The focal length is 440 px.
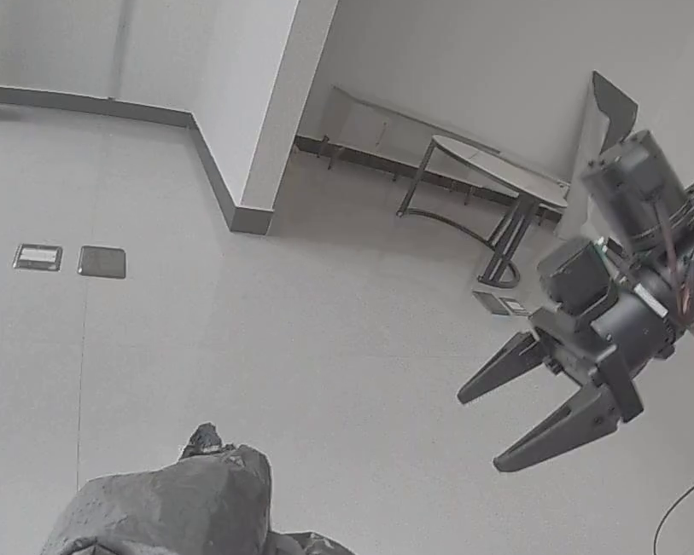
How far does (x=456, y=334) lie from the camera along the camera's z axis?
144.9 centimetres

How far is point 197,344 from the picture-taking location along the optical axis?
928mm

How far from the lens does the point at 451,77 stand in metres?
2.71

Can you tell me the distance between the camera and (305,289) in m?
1.31

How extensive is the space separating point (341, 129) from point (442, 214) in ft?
2.43

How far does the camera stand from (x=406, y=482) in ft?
2.77

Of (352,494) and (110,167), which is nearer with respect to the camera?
(352,494)

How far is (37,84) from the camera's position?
1825 mm

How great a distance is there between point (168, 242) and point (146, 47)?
1.43 meters

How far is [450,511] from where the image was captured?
2.701 feet

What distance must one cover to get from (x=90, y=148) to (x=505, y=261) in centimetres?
184.5

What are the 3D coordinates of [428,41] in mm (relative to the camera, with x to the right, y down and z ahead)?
(526, -1393, 2519)

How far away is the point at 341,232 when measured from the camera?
5.904 ft

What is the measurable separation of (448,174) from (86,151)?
222.6cm

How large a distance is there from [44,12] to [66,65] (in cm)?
29.6

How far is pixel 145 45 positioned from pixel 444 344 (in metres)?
2.03

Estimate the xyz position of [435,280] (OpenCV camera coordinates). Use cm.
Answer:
(34.5, 1.2, 174.6)

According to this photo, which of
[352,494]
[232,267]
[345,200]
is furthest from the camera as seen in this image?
[345,200]

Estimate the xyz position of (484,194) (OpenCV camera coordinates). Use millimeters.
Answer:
(1002, -595, 3226)

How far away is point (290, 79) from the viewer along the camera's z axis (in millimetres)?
1254

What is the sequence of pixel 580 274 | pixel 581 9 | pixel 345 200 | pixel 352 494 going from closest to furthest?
pixel 580 274 < pixel 352 494 < pixel 345 200 < pixel 581 9

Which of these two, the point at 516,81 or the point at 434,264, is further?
the point at 516,81

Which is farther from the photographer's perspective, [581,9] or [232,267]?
[581,9]
